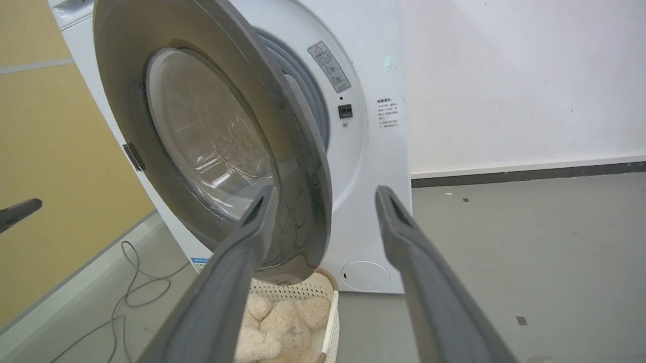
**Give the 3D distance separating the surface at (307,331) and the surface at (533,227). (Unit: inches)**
28.0 inches

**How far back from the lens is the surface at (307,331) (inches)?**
20.4 inches

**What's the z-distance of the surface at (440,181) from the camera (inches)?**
37.7 inches

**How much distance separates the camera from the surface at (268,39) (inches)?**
14.7 inches

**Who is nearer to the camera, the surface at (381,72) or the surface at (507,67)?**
the surface at (381,72)

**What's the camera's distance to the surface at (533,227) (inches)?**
27.9 inches

